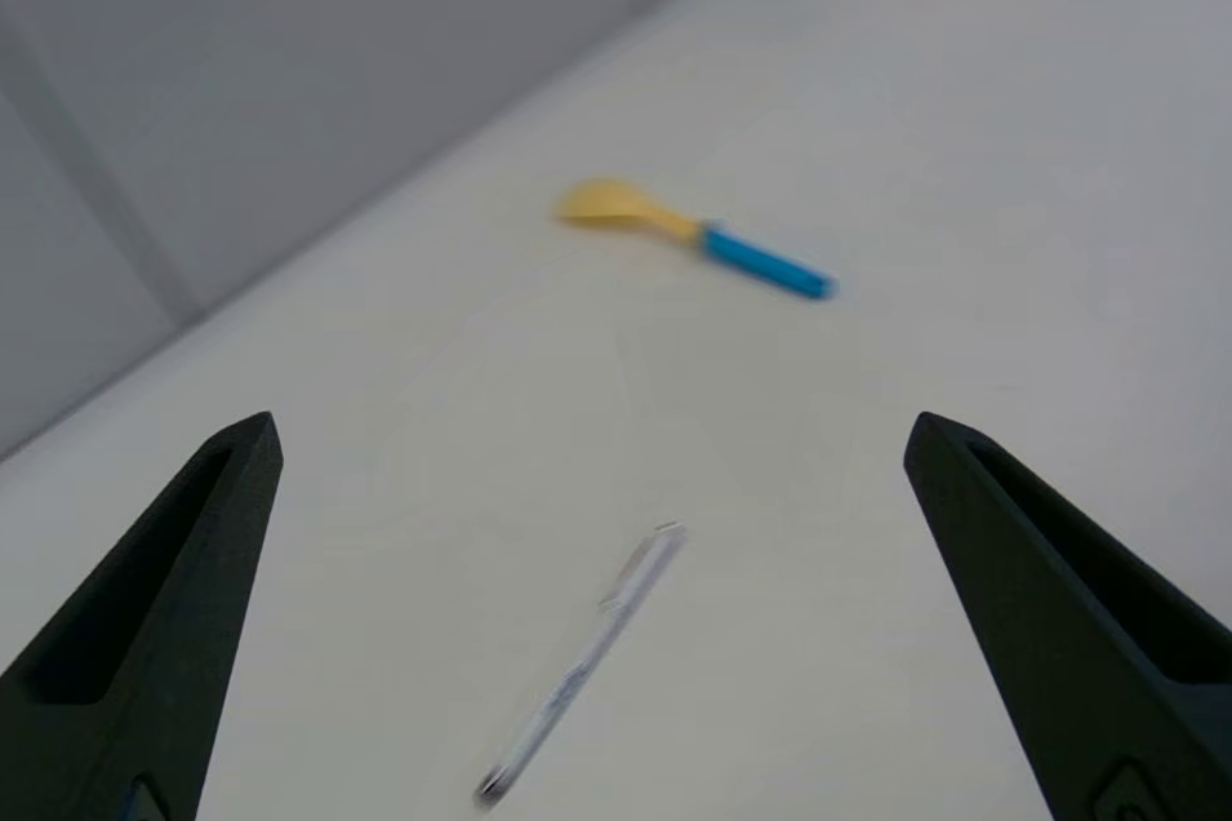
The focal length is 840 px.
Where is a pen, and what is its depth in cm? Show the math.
Position in the image: (653, 553)
Edge pixels: (481, 805), (675, 523)
Span in pixels = sqrt((675 - 481)**2 + (805 - 523)**2) = 342 px
True span ~ 14.5 cm
Distance = focal length * true span / span in pixels = 840 * 14.5 / 342 = 35.6 cm
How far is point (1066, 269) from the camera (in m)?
0.422
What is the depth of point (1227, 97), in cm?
47.0
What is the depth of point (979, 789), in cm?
29.7
